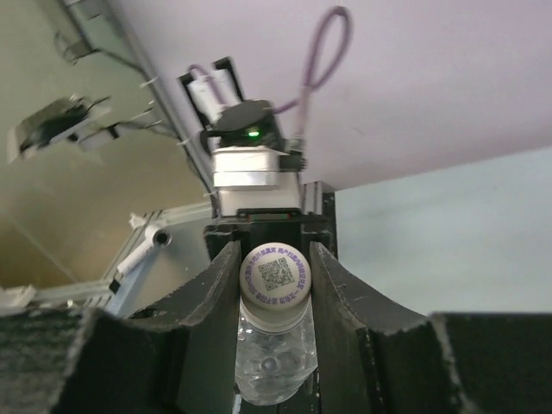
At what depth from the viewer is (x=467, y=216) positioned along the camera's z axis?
2.113 ft

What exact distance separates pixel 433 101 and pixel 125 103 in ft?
2.33

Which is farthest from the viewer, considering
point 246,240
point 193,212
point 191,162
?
point 193,212

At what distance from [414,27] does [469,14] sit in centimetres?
10.0

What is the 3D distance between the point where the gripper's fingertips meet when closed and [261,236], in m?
0.11

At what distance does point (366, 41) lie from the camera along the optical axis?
684mm

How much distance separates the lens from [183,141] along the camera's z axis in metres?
0.84

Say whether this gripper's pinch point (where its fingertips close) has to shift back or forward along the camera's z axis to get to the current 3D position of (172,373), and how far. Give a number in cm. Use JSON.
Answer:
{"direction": "back", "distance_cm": 11.9}

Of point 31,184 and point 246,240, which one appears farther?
point 31,184

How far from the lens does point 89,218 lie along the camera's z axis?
1241 millimetres

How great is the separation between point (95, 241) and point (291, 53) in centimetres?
108.8

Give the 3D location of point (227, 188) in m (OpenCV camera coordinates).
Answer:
(-0.037, -0.015, 0.237)

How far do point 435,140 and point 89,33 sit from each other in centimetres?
80.5

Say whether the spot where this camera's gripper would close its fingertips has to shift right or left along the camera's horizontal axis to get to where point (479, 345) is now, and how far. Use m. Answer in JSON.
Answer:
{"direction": "right", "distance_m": 0.021}

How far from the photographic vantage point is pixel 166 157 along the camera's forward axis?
95.6 centimetres

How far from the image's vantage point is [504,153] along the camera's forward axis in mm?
798

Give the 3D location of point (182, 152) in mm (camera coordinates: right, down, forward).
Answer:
(-249, -146, 861)

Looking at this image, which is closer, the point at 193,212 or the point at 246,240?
the point at 246,240

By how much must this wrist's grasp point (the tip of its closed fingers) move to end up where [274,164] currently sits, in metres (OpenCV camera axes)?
(-0.002, -0.046, 0.072)

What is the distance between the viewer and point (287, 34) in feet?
2.27

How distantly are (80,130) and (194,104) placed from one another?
0.42 meters

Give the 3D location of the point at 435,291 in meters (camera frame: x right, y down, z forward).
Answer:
(0.253, 0.134, 0.543)

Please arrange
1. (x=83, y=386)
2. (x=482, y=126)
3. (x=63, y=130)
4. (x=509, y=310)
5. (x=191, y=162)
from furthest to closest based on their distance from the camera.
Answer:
(x=191, y=162) → (x=482, y=126) → (x=63, y=130) → (x=509, y=310) → (x=83, y=386)

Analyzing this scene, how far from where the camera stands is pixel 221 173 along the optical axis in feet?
0.73

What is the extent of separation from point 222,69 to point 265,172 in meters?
0.38

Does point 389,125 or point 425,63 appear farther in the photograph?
point 389,125

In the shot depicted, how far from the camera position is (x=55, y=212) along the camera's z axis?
1273 mm
